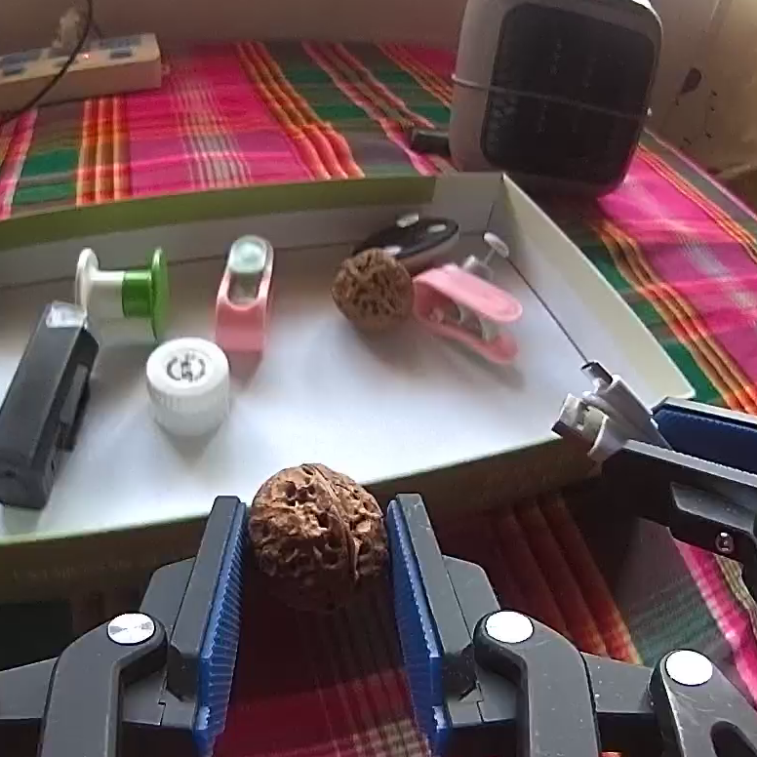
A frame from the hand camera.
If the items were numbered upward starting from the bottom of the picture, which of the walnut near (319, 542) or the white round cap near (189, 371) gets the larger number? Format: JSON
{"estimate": "the white round cap"}
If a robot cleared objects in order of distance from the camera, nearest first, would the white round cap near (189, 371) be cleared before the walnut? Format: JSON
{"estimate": "no"}
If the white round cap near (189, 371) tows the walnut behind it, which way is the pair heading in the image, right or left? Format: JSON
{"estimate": "left"}
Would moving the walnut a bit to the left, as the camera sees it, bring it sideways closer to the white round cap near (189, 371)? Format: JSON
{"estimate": "yes"}
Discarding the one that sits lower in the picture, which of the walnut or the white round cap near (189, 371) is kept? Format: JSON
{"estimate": "the white round cap"}
